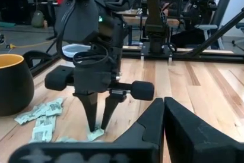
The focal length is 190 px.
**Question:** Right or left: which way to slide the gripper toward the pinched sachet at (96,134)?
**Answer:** left

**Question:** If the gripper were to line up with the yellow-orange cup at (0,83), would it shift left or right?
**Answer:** left

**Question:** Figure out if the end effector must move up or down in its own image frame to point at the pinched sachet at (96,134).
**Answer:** down

